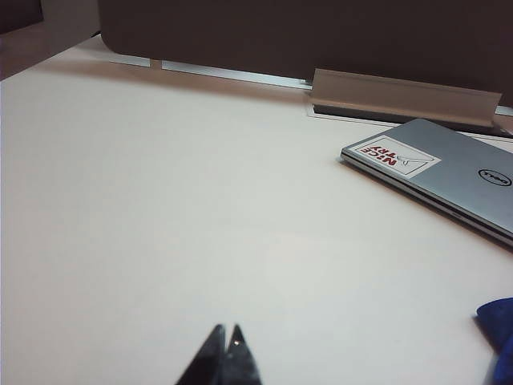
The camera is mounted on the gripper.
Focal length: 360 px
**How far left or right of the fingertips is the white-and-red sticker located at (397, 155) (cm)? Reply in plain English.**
Relative to the jaws, the side-to-side position of the white-and-red sticker located at (397, 155) is 18.4 centimeters right.

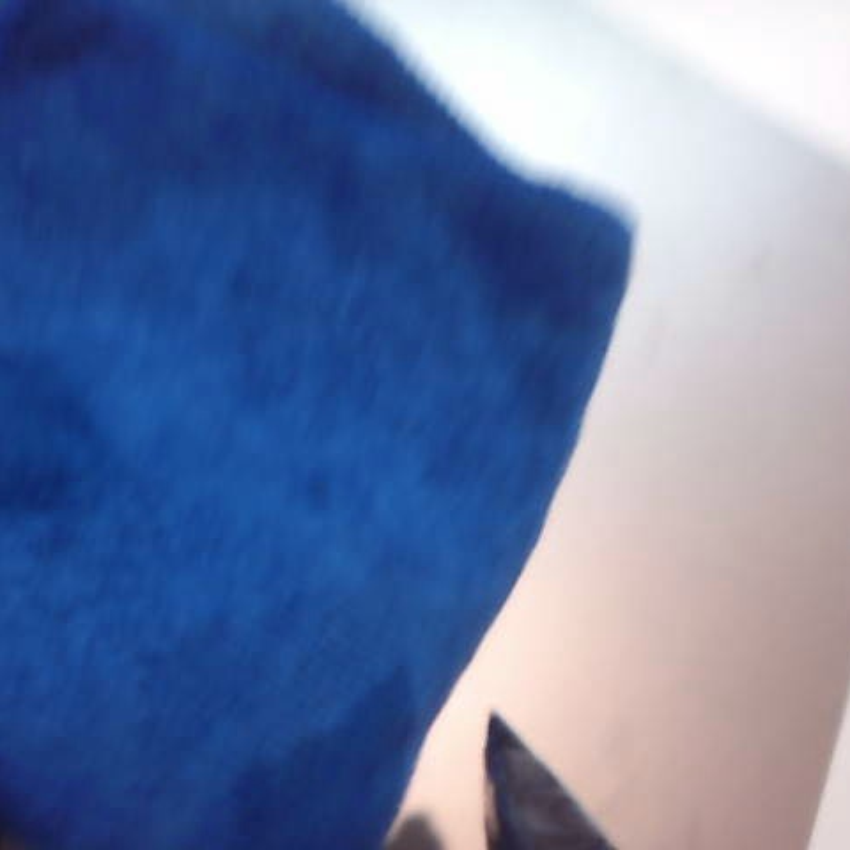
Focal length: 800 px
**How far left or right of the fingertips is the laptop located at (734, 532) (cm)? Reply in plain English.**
Relative to the jaws, the side-to-side position of the laptop located at (734, 532) is 9.7 centimeters right.

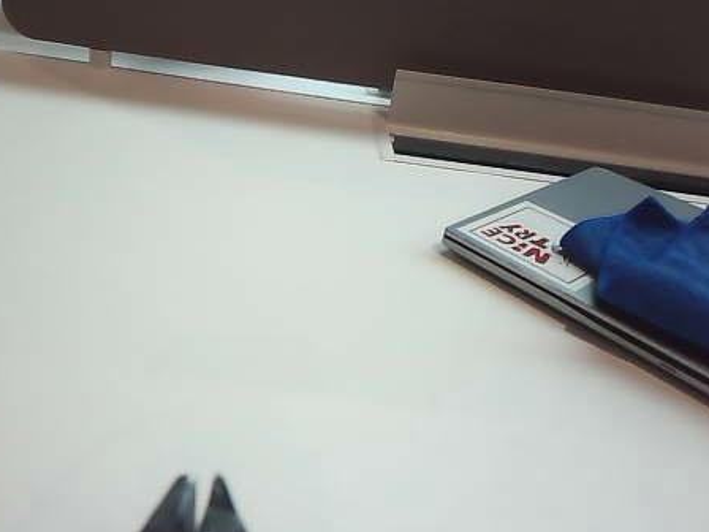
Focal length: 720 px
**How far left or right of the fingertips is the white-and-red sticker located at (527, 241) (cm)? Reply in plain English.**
Relative to the jaws, the side-to-side position of the white-and-red sticker located at (527, 241) is 18.3 centimeters right.

